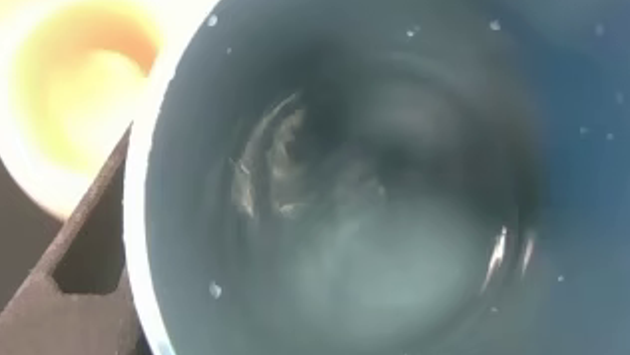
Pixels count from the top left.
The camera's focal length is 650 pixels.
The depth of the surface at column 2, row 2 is 19.1 cm.
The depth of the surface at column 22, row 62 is 19.6 cm.
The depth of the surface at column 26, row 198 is 28.1 cm.
